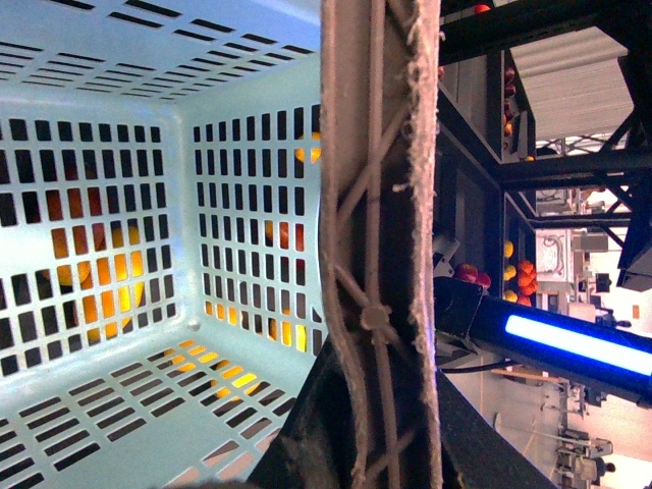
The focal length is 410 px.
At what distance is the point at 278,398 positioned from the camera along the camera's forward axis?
29.7 centimetres

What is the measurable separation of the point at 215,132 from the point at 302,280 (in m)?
0.14

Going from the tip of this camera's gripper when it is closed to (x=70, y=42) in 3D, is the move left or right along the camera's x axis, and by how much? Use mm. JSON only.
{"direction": "left", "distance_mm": 128}

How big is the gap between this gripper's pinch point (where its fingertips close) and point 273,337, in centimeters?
24.1

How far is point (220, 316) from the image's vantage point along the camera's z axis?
1.190ft

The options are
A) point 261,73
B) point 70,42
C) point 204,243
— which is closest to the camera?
point 70,42

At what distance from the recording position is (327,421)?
2.86 inches

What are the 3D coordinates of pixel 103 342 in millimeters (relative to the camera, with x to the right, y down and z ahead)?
(-174, 73, 316)

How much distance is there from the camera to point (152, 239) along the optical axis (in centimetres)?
33.7

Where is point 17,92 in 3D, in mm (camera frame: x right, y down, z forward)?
(-189, -97, 248)

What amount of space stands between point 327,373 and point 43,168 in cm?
27.6

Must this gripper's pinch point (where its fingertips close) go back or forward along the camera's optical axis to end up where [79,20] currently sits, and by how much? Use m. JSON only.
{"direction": "forward", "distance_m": 0.063}

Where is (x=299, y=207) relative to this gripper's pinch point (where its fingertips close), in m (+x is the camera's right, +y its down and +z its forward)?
(-0.029, -0.049, 0.187)

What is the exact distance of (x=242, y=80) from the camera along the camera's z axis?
0.28 meters

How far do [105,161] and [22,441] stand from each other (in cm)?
19.0

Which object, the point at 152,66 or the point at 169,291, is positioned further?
the point at 169,291

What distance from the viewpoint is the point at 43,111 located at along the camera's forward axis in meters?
0.26

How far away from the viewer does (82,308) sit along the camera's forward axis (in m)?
0.30

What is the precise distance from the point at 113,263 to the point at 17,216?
0.07 metres

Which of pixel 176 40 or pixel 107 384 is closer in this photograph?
pixel 176 40

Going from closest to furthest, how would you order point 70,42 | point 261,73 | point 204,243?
point 70,42 < point 261,73 < point 204,243

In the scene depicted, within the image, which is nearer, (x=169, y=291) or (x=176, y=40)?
(x=176, y=40)

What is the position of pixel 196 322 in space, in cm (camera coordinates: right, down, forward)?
(-11.9, 6.6, 37.4)

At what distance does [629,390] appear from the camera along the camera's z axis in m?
0.32

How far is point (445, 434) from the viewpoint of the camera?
0.07m

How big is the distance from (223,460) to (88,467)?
2.99 inches

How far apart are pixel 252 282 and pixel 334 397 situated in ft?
0.86
